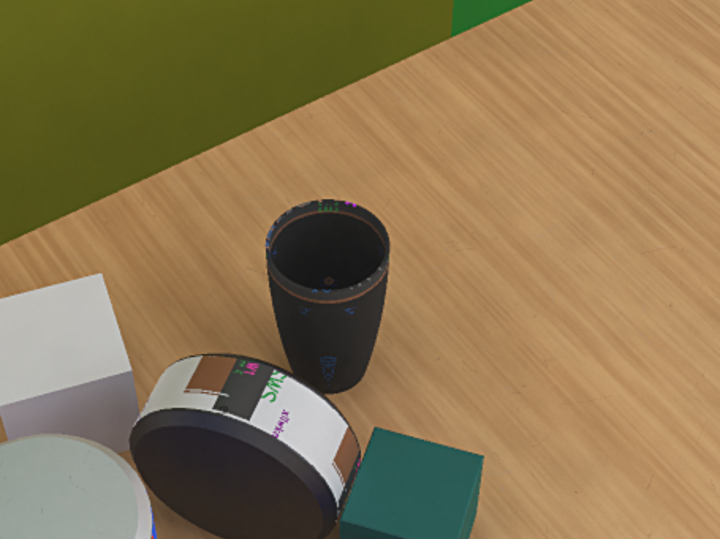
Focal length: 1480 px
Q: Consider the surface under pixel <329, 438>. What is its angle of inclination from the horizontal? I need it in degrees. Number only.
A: 54
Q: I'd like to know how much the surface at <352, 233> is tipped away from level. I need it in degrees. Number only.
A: 88
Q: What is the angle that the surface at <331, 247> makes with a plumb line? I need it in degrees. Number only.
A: 4
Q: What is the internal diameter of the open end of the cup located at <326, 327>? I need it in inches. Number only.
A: 1.9
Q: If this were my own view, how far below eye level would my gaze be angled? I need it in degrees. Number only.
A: 50
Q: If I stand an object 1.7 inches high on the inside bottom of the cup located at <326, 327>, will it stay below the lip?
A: yes
